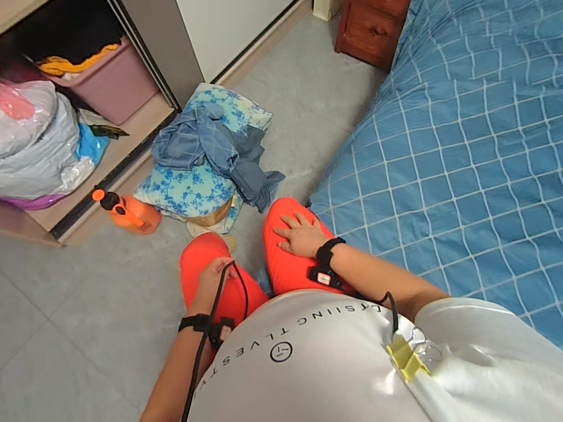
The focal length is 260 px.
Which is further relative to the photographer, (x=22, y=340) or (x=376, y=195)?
(x=22, y=340)

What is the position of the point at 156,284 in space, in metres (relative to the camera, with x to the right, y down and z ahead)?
(-0.589, 0.348, 1.222)

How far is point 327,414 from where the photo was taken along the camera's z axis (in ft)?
0.67

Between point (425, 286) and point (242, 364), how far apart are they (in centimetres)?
29.7

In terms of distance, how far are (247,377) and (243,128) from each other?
109.9cm

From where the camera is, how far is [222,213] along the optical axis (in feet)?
3.75

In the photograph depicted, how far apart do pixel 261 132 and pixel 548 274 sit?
1127mm

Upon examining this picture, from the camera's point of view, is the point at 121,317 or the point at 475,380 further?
the point at 121,317

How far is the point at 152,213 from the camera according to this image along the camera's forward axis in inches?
46.68

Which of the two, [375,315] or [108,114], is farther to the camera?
[108,114]

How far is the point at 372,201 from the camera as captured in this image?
2.397ft

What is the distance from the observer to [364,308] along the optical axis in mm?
296

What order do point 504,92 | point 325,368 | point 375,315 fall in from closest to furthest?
point 325,368 → point 375,315 → point 504,92

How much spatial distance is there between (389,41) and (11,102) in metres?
1.66

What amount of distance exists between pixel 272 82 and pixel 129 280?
1329 millimetres

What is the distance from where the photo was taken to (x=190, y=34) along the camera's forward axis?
3.649 feet

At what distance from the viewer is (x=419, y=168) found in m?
0.76

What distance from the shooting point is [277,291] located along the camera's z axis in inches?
25.06

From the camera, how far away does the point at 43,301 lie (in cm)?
120.0

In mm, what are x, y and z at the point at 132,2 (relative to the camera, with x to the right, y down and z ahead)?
(-491, -690, 859)

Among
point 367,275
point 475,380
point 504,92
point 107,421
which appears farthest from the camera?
point 107,421

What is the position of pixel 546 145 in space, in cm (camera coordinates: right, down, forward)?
(81.1, -20.0, 79.6)

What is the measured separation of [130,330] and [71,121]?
93.6 cm
